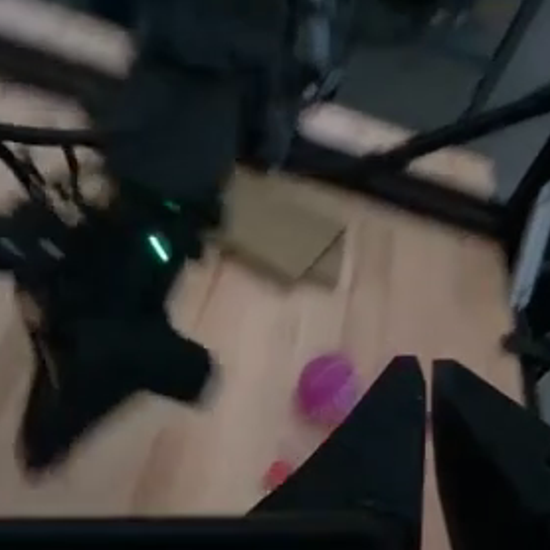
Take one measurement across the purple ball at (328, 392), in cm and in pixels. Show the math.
Physical span ~ 5.8 cm
Endpoints: (328, 355), (328, 424)
Span in the image = 424 - 355 = 69 px
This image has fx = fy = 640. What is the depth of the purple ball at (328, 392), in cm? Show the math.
Distance from the camera = focal length * physical span / span in the image = 640 * 5.8 / 69 = 53.8 cm
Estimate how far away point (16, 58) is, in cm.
73.7
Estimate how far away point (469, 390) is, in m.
0.091
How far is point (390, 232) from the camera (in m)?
0.786
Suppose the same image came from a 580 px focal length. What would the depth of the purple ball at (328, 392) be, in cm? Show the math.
Distance from the camera = focal length * physical span / span in the image = 580 * 5.8 / 69 = 48.8 cm
